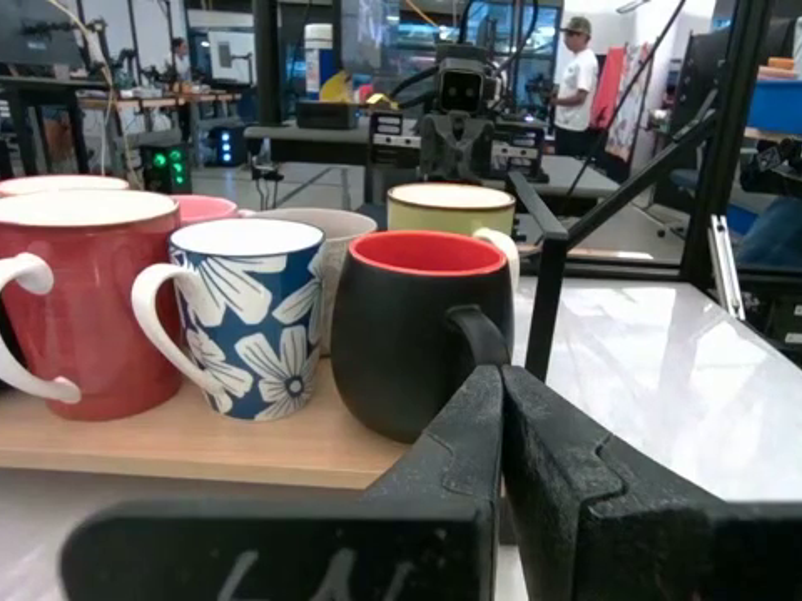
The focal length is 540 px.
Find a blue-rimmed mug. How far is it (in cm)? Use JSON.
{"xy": [243, 269], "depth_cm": 28.2}
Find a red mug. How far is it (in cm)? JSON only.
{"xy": [72, 241], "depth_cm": 27.3}
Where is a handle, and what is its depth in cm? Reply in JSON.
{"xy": [24, 267], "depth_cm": 26.2}
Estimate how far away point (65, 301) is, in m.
0.28
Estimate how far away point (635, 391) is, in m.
0.49
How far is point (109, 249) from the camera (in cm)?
28.2
